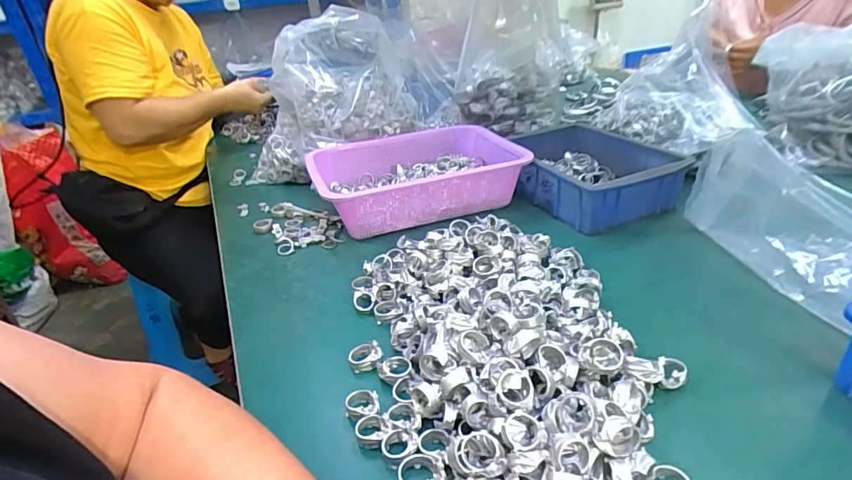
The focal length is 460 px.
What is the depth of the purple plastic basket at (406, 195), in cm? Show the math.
Endpoints: (318, 196), (533, 154)
Real span ~ 33.6 cm
Apparent span = sqrt((533 - 318)**2 + (196 - 154)**2) = 219 px
Depth = focal length * real span / apparent span = 460 * 33.6 / 219 = 70.6 cm
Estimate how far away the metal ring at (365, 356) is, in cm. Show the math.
Endpoints: (350, 364), (381, 349)
Real span ~ 3.2 cm
Apparent span = sqrt((381 - 350)**2 + (364 - 349)**2) = 34 px
Depth = focal length * real span / apparent span = 460 * 3.2 / 34 = 43.3 cm
